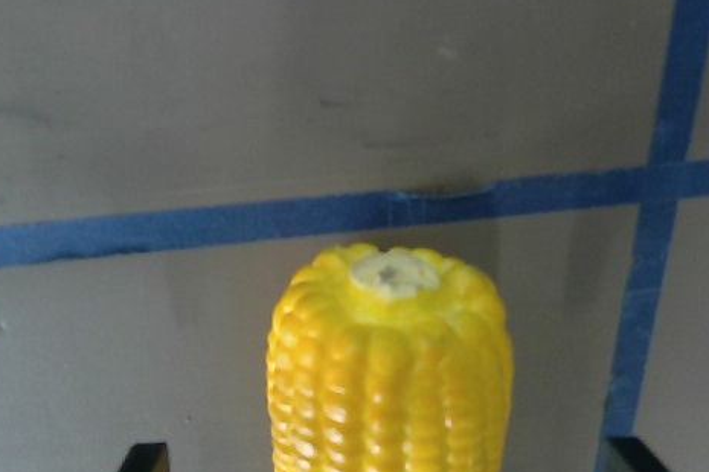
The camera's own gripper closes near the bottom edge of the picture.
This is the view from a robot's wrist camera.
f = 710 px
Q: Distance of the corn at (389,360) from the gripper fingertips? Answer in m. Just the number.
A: 0.045
